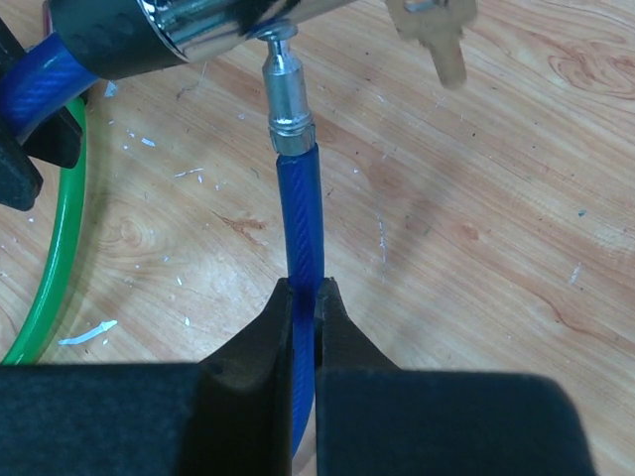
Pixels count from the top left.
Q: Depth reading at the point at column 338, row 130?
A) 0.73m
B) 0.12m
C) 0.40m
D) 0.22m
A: D) 0.22m
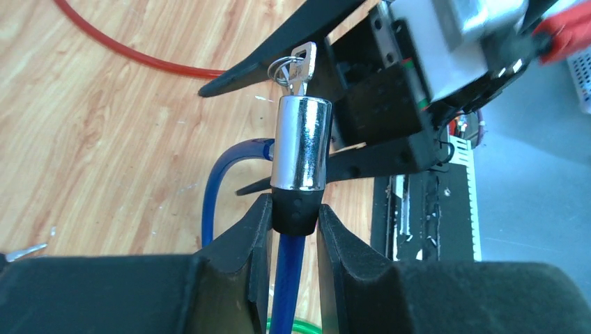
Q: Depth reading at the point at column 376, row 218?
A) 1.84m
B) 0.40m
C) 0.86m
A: B) 0.40m
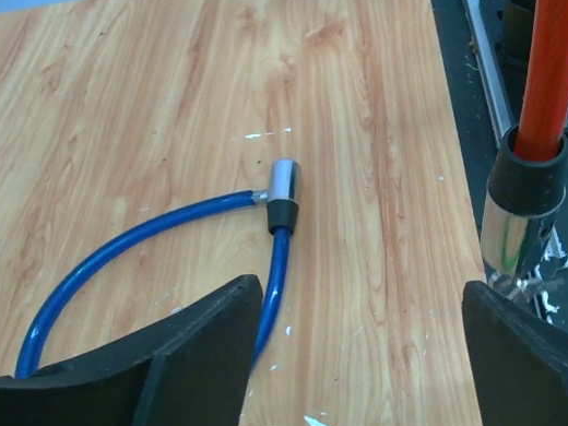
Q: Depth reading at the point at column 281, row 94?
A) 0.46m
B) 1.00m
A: A) 0.46m
